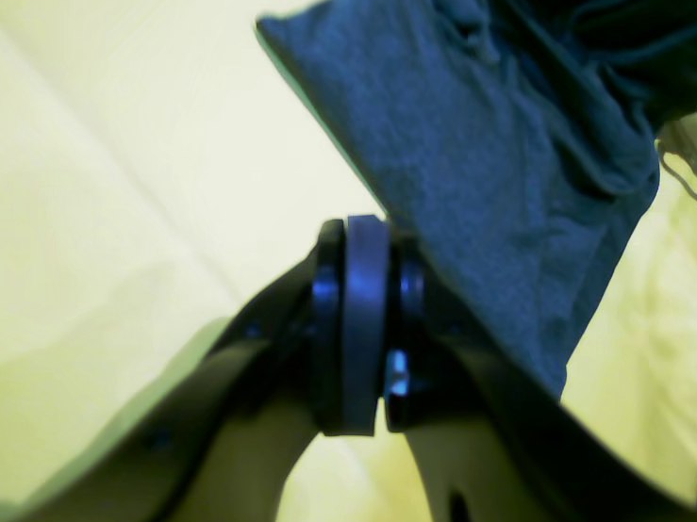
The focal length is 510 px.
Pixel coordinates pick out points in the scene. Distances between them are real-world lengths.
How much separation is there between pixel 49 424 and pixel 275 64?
0.169 m

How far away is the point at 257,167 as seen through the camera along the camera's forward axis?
20.9 centimetres

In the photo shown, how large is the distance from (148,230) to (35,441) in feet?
0.237

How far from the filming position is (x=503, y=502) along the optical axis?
6.2 centimetres

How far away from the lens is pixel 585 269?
32.2cm

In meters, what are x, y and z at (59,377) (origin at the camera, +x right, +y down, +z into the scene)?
(-0.083, 0.034, 0.147)

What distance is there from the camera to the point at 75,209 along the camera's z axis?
0.541 feet

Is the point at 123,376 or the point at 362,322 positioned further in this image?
the point at 123,376

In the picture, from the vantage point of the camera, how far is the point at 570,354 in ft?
0.937

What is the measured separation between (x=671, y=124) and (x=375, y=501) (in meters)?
0.464

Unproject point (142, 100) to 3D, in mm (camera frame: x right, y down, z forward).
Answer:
(-75, -58, 190)

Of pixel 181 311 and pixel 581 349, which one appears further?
pixel 581 349

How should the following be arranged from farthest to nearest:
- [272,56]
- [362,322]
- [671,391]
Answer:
[671,391], [272,56], [362,322]

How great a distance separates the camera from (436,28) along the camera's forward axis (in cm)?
31.2

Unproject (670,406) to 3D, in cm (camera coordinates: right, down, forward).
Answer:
(20.5, 9.3, 31.8)

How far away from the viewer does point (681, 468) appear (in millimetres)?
297

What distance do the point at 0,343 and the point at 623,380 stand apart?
0.312 m

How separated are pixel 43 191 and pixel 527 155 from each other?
0.269 metres

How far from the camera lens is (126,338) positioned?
0.159 m

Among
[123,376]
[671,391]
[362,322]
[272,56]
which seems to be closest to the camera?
[362,322]

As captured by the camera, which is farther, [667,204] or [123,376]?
[667,204]

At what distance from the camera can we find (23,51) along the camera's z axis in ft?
0.562

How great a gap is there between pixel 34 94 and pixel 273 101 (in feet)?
0.296
